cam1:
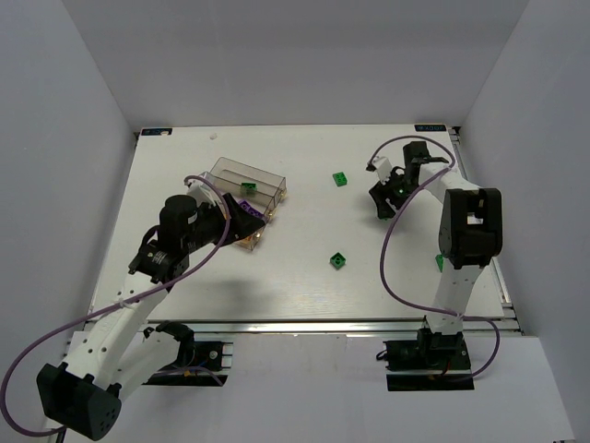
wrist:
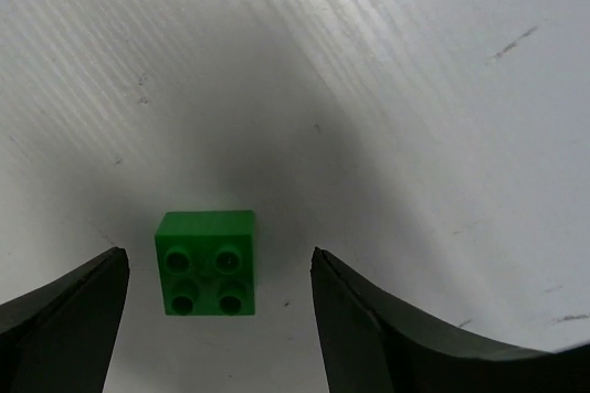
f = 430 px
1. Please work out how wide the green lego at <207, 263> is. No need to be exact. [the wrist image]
3 centimetres
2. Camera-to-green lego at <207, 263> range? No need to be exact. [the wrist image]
14 centimetres
